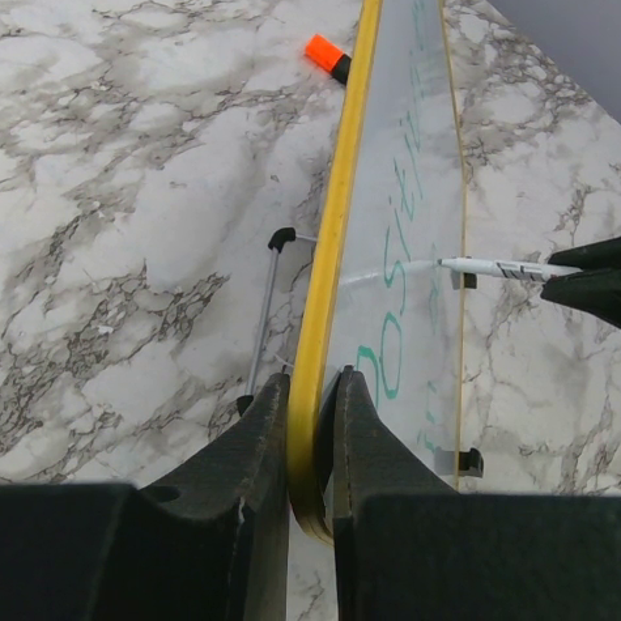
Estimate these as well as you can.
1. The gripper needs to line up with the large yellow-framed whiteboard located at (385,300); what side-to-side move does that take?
right by 2.2 cm
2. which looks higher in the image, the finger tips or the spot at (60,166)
the spot at (60,166)
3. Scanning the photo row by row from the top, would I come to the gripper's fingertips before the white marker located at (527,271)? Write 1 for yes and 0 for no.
0
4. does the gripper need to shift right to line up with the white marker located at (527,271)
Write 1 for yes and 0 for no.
1
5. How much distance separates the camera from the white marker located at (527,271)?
31.2 cm
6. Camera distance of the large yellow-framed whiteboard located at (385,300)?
19.3 cm
